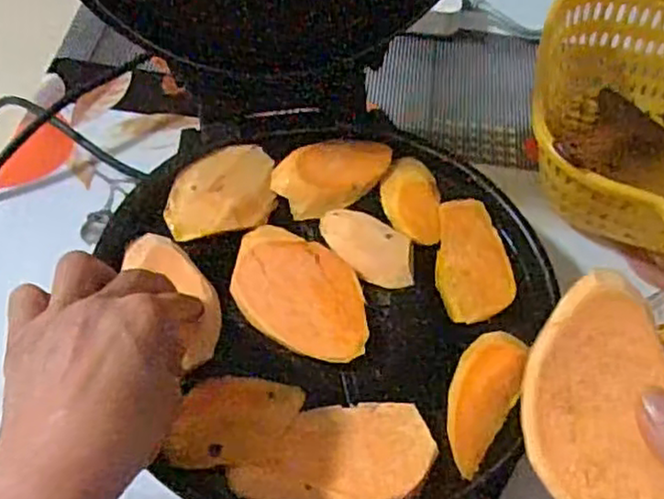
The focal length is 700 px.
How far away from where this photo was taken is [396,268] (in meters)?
0.445

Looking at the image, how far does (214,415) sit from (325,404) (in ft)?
0.200

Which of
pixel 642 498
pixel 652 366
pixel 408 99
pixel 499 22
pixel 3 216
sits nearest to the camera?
pixel 642 498

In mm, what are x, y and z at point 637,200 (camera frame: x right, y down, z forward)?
(194, -31, 441)

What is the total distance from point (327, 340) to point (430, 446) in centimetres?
8.2

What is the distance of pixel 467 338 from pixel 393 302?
5.0cm

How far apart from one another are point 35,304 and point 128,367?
2.78 inches

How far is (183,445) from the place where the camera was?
1.174 ft

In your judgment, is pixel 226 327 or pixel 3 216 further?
pixel 3 216

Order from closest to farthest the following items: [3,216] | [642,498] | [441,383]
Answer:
1. [642,498]
2. [441,383]
3. [3,216]

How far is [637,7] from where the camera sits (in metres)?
0.583

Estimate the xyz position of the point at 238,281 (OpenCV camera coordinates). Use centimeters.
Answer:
(-5.7, 1.9, 42.2)

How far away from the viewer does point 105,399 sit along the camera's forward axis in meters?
0.282

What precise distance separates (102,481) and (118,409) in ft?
0.092

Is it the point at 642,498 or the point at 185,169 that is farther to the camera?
the point at 185,169

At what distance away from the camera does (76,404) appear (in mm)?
278

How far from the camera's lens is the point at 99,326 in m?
0.299

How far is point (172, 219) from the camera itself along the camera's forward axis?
0.448 meters

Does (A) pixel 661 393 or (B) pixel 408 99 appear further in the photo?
(B) pixel 408 99

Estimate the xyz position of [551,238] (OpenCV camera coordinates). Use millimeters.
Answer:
(167, -8, 528)

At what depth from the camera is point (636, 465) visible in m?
0.286

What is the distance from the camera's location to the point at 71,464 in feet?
0.868

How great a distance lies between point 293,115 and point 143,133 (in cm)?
13.6
